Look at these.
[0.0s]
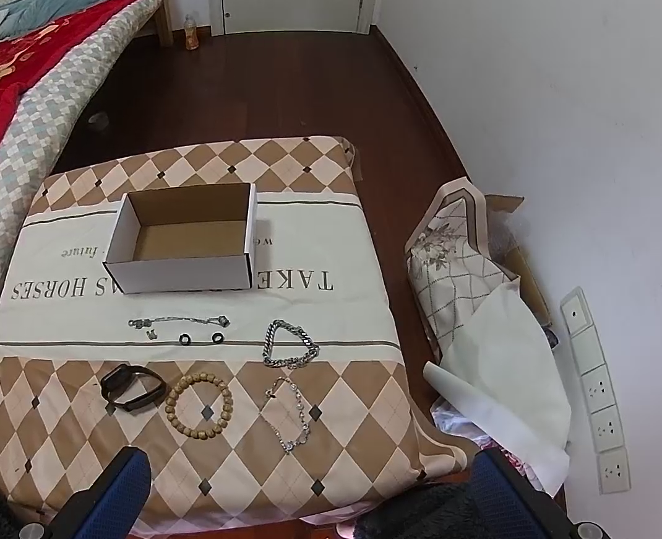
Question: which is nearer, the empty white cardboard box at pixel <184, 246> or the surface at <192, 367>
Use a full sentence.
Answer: The nearer to the camera, of the empty white cardboard box at pixel <184, 246> and the surface at <192, 367>, is the surface at <192, 367>.

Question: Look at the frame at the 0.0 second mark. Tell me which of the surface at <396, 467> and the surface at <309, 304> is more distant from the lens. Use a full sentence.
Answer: From the camera's viewpoint, the farther of the surface at <396, 467> and the surface at <309, 304> is the surface at <309, 304>.

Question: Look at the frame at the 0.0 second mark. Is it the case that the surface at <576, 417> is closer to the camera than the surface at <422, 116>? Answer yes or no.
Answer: Yes

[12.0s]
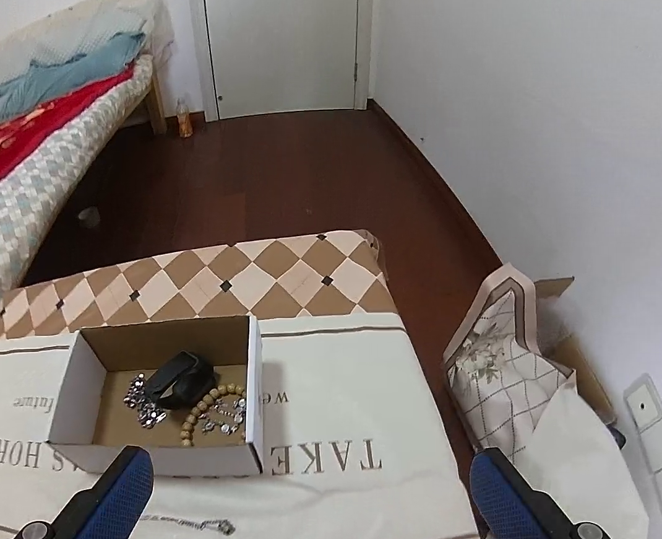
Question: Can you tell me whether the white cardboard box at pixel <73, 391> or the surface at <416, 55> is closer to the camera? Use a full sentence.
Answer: Of the white cardboard box at pixel <73, 391> and the surface at <416, 55>, the camera is closer to the white cardboard box at pixel <73, 391>.

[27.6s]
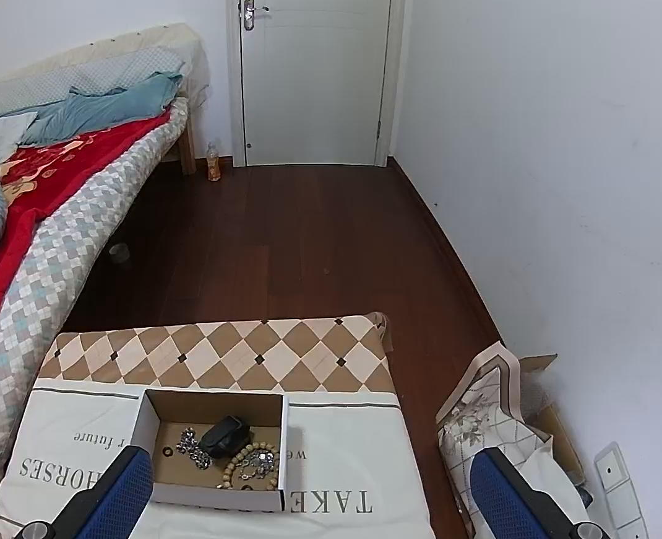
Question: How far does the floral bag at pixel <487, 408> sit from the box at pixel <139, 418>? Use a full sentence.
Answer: Taking depth into account, the box at pixel <139, 418> and the floral bag at pixel <487, 408> are 0.714 metres apart.

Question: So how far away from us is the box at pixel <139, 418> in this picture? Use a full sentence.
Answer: The camera depth at the box at pixel <139, 418> is 0.379 metres.

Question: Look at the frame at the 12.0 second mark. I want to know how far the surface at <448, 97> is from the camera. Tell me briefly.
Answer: The surface at <448, 97> is at a depth of 1.254 metres.

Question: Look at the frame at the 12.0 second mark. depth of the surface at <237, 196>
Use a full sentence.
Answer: Looking through the camera, the surface at <237, 196> is about 1.422 metres away.

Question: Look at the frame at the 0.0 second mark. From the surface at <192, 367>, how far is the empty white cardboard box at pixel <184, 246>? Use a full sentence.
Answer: From the surface at <192, 367> to the empty white cardboard box at pixel <184, 246> it is 0.179 metres.

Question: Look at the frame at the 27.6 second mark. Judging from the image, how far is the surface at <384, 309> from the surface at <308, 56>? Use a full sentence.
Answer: A string stretched from the surface at <384, 309> to the surface at <308, 56> would measure 1.472 metres.

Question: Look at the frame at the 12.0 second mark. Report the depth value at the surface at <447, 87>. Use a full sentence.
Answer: In camera coordinates, the surface at <447, 87> has a depth of 1.252 metres.

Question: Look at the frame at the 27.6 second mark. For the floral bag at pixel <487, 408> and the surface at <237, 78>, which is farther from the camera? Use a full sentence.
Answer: Of the pair the floral bag at pixel <487, 408> and the surface at <237, 78>, the one farther out is the surface at <237, 78>.

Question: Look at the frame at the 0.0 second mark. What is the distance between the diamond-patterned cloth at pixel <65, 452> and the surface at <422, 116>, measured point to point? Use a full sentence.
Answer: The distance of the diamond-patterned cloth at pixel <65, 452> from the surface at <422, 116> is about 1.656 metres.

